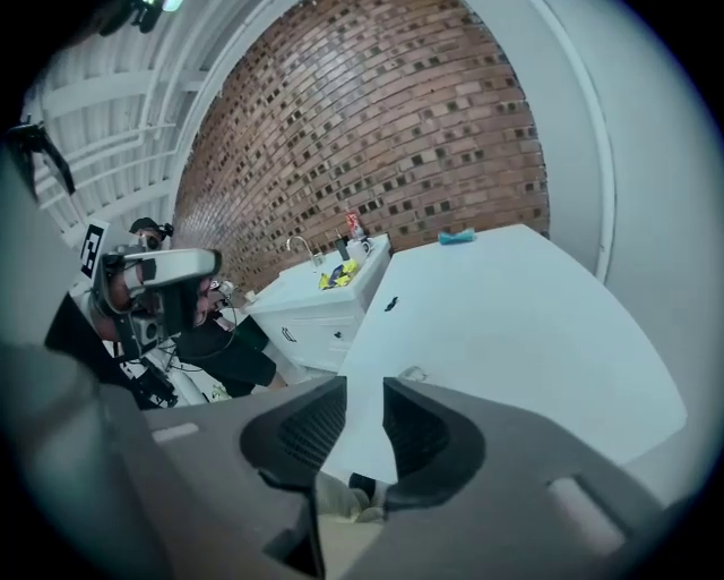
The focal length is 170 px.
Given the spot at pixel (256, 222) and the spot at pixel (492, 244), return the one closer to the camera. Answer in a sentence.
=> The nearer one is the spot at pixel (492, 244).
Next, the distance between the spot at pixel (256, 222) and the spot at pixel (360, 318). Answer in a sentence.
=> I'd say 48.2 inches.
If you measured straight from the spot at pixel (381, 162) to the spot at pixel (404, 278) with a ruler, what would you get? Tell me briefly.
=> 23.6 inches
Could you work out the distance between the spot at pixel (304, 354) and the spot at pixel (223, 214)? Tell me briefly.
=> Best guess: 60.2 inches.
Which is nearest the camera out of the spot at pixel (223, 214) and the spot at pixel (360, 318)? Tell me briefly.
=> the spot at pixel (360, 318)
